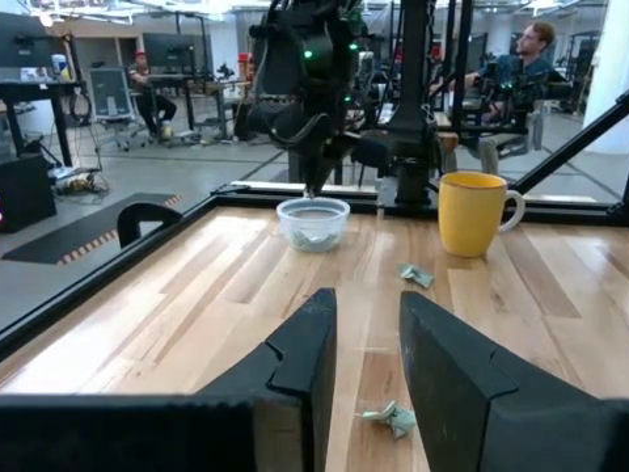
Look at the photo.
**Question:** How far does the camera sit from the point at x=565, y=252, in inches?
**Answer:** 23.0 in

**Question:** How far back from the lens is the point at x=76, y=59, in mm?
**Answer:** 3900 mm

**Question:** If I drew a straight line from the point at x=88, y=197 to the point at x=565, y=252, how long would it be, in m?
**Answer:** 3.997 m

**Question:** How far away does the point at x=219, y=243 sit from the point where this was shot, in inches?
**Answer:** 25.2 in

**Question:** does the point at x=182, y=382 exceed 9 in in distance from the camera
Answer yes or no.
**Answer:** yes

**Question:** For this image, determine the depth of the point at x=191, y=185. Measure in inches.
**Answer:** 139.3 in

